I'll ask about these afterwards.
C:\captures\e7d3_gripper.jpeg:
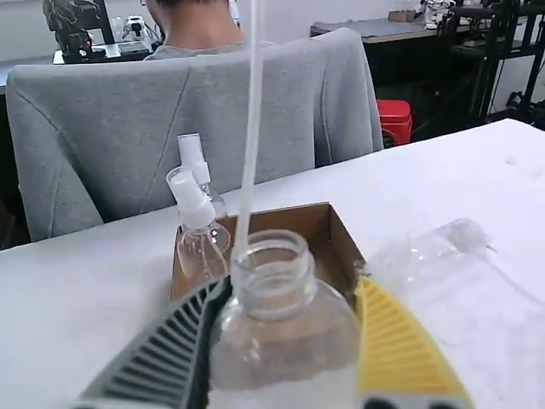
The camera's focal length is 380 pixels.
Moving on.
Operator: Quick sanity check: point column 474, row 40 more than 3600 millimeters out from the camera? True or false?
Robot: false
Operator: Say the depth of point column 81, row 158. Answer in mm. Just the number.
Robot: 503
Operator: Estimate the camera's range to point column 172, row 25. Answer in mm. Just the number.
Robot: 604
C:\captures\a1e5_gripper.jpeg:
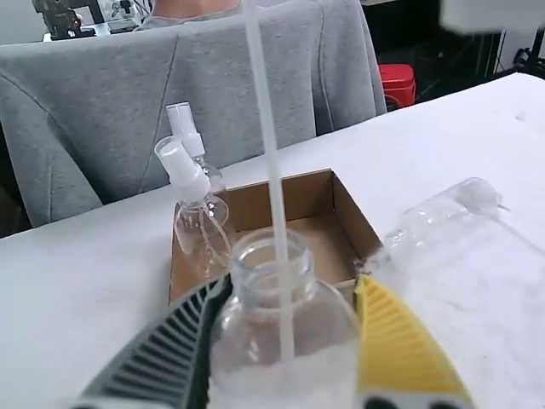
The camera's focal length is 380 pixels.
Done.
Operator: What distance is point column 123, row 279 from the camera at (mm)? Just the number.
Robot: 398
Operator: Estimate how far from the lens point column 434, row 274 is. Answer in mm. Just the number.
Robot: 310
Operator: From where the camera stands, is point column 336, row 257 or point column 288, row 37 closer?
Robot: point column 336, row 257
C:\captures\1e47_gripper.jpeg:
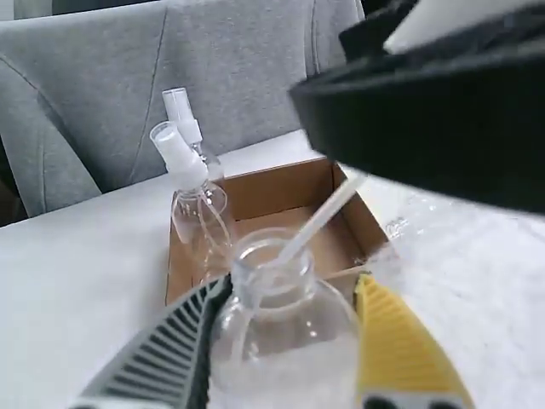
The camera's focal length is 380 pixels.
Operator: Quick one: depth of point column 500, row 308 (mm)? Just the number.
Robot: 263
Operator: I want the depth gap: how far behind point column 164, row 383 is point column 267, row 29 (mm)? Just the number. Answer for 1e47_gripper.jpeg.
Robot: 406
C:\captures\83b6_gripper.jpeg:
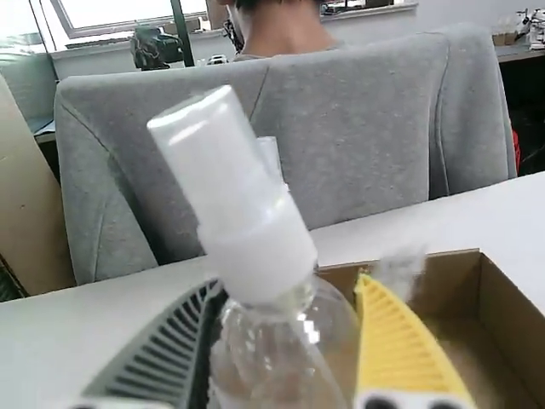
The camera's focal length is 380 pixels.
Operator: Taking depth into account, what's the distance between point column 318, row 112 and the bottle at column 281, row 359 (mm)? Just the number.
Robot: 331
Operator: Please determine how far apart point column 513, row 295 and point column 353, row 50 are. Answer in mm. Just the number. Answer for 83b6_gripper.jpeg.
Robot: 267
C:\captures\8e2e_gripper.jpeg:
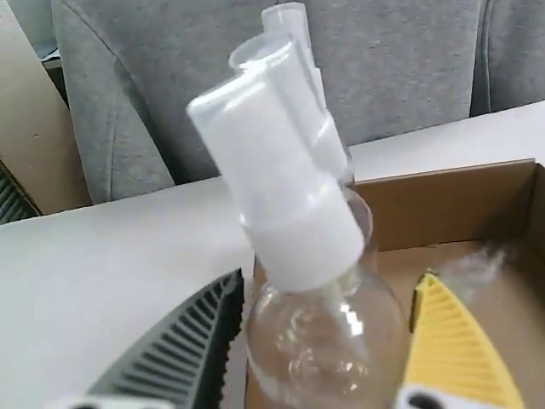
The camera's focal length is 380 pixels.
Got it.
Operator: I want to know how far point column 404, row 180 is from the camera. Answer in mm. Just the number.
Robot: 242
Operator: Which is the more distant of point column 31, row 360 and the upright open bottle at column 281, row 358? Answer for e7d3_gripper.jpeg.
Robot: point column 31, row 360
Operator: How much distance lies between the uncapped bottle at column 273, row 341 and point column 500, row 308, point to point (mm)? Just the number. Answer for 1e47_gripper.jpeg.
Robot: 220
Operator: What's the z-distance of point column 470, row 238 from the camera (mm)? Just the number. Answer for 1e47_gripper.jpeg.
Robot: 317
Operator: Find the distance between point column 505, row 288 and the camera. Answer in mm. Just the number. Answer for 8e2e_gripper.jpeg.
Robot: 220
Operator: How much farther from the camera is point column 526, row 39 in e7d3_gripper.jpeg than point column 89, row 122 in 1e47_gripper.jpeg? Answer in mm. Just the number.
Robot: 1218
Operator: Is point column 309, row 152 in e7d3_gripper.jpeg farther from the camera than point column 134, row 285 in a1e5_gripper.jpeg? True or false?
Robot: true
